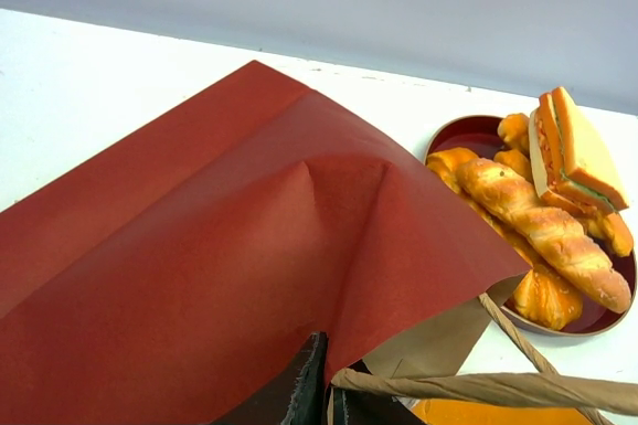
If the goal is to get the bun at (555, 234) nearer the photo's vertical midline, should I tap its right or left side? right
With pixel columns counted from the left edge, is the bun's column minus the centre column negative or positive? positive
